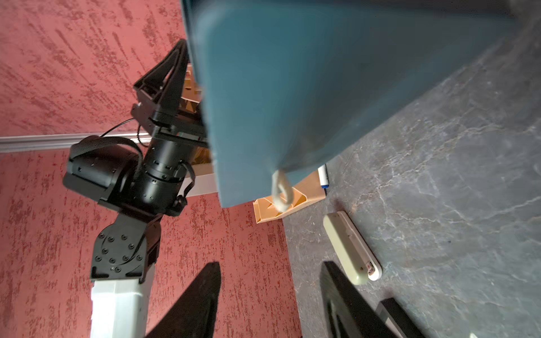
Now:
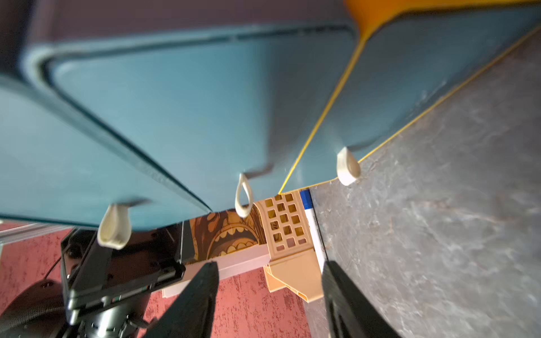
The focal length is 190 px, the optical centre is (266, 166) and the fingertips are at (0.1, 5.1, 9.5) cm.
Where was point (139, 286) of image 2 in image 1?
[193, 133]
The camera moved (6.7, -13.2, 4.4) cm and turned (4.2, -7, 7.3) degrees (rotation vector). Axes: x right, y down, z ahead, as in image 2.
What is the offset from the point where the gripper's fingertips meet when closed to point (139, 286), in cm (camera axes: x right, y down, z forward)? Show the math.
Same point in image 1: (193, 133)
Lens distortion: small
Corrected for the turn = (193, 133) rotated by (-4.2, 7, -7.3) degrees = (216, 156)
Disparity in y = 156 - 286 = -130 px
Pixels from centre = 156 - 166 = -10 px
Depth = (focal length * move down - pixels from centre * move ahead) / disparity = (190 * (-13.2) - (-10) * 4.4) / (-130) = (-2508 - (-44)) / (-130) = -2464 / (-130) = 19.0 cm
Right of the camera: about -12.9 cm
Down from the camera: about 11.3 cm
From the fingertips = (right, down, depth) - fingertips = (-12.9, 11.3, 19.0) - (0.1, 5.1, 9.5) = (-13.0, 6.2, 9.5) cm
Between the fingers? no
